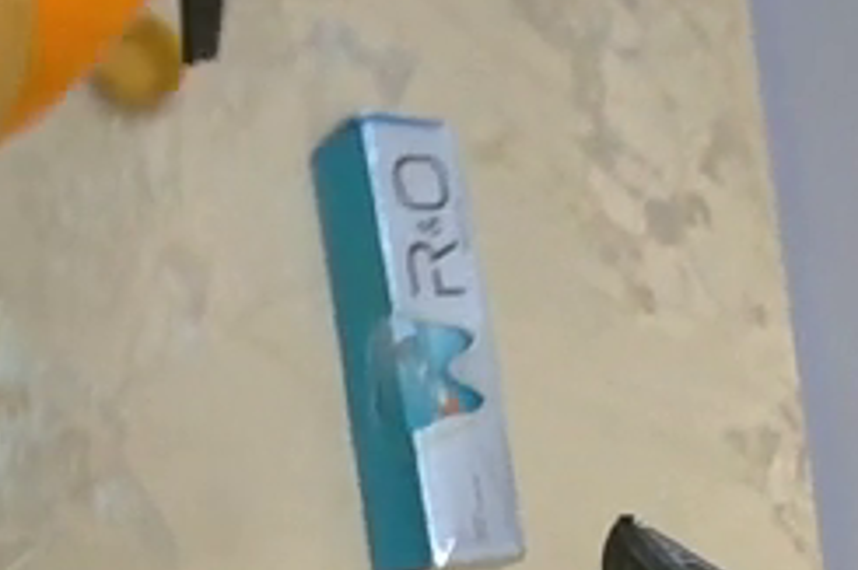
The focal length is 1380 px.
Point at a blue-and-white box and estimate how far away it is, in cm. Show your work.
Location: (421, 372)
Edge pixels: (383, 117), (449, 563)
Size in pixels = sqrt((449 - 383)^2 + (563 - 117)^2) = 451 px
Actual size: about 18.5 cm
Depth = focal length * actual size / size in pixels = 1380 * 18.5 / 451 = 56.6 cm
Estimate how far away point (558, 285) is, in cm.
65.2
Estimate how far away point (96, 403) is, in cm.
52.5
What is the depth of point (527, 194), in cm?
65.4
